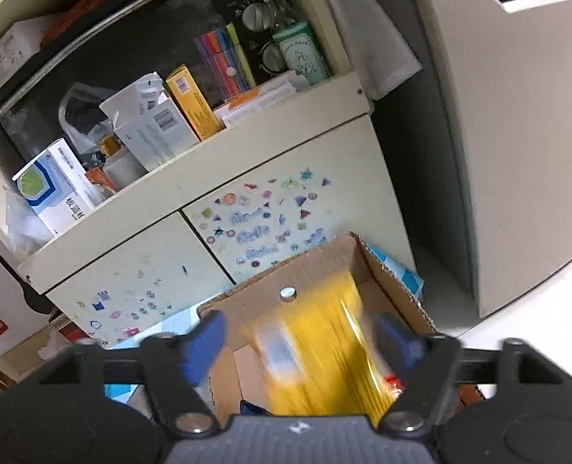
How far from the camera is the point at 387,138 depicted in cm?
60.4

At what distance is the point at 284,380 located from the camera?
0.372 feet

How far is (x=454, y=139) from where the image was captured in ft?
1.307

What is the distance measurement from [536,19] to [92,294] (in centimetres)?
68.9

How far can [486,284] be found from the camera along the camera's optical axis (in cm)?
50.2

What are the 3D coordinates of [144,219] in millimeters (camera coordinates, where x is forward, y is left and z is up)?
(427, 179, 17)

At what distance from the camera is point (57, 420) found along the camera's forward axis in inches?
1.93

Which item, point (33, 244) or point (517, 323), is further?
point (517, 323)

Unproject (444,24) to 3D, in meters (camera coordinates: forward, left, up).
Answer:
(0.278, -0.151, 0.203)

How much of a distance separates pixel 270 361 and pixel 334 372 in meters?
0.022

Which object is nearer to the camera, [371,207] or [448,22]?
[448,22]

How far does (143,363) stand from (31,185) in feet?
1.493

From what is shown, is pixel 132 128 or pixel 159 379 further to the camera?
pixel 132 128

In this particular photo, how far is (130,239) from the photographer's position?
1.435 feet

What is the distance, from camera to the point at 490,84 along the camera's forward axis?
31.7 centimetres

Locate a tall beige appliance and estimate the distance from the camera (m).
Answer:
(542, 127), 0.358 m

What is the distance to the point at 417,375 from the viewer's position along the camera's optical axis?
0.232 feet

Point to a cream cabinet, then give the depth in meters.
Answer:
(227, 219), 0.454 meters

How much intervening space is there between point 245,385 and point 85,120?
417mm
